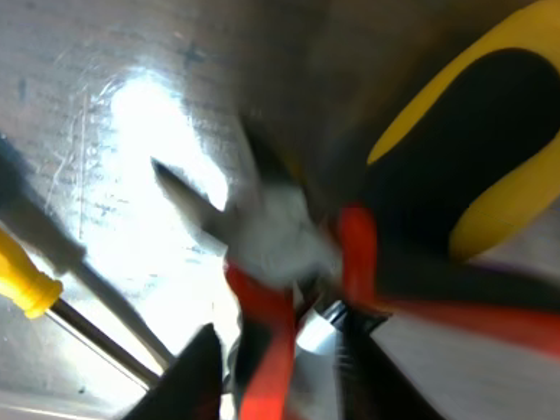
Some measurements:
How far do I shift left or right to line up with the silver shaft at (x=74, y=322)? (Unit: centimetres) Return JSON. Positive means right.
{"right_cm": -5}
